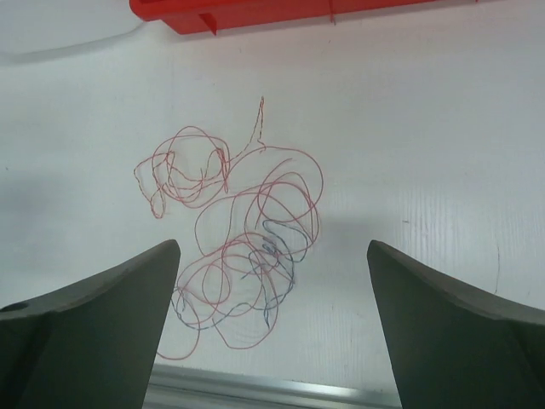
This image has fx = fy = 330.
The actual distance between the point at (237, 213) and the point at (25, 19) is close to 18.1 inches.
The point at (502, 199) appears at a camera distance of 12.8 inches.
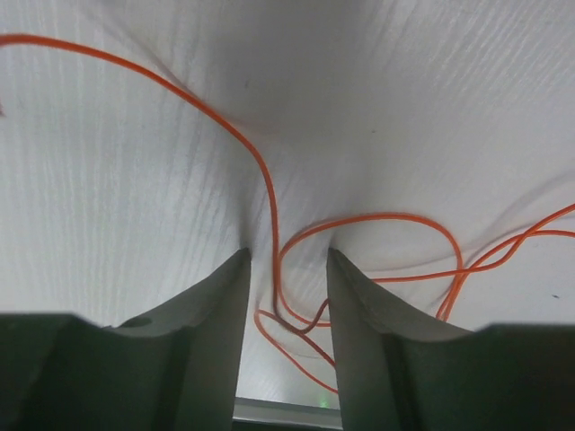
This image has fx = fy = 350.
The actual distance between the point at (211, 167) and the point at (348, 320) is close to 2.9 inches.
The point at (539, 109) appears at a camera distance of 4.7 inches.
